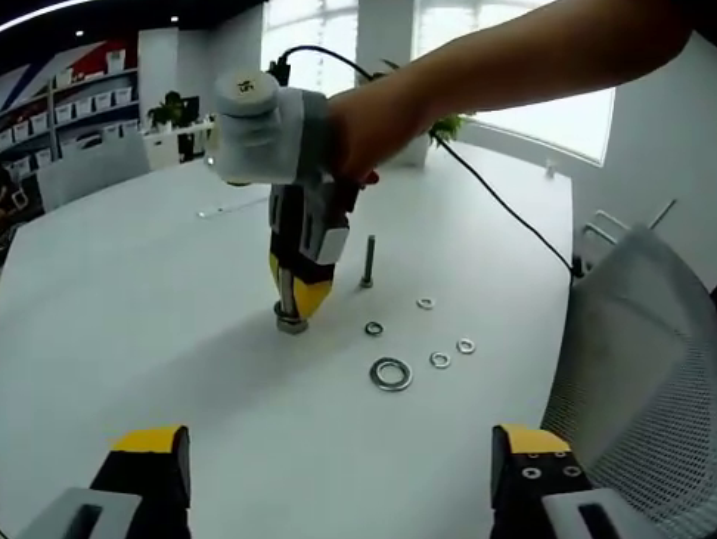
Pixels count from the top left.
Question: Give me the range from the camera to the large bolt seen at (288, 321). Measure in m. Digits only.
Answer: 0.277

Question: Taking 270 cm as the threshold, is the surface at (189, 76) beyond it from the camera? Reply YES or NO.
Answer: YES

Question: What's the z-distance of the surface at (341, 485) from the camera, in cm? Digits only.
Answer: 16.4

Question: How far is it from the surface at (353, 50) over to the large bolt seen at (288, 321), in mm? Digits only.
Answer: 3711

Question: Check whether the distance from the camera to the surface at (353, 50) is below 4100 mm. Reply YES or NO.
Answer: YES

